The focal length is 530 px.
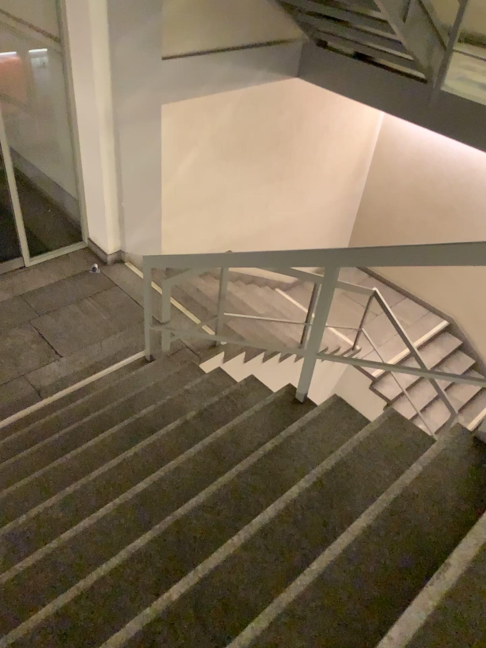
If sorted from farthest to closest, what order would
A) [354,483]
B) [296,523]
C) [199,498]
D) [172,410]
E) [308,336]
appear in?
[172,410], [308,336], [199,498], [354,483], [296,523]

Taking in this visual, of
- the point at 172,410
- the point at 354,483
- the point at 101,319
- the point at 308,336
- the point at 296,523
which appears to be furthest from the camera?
the point at 101,319

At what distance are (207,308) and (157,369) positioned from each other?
730 millimetres

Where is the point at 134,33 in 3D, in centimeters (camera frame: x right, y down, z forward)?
(-83, -219, 412)

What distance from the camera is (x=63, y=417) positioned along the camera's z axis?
3.42 m

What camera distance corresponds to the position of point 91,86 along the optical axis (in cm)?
429

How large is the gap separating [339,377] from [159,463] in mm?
977

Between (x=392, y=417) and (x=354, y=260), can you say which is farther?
(x=392, y=417)

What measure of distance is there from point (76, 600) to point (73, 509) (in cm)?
60

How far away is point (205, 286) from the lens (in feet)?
14.5

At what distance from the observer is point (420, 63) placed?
4328 millimetres

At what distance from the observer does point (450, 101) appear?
15.0 ft

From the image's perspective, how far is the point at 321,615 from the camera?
157 centimetres

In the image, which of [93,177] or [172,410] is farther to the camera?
[93,177]

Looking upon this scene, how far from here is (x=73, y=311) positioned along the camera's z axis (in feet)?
15.3

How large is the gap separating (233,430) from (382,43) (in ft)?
11.0

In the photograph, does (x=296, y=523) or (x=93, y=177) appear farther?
(x=93, y=177)

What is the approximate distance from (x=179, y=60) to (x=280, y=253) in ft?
9.37

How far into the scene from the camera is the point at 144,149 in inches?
186

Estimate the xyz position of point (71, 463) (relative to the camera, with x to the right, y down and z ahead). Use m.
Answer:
(-0.90, 0.76, 2.80)

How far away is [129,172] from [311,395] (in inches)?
123

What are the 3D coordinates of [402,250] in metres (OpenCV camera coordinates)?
(0.63, -0.26, 2.09)

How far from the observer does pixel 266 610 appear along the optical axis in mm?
1576
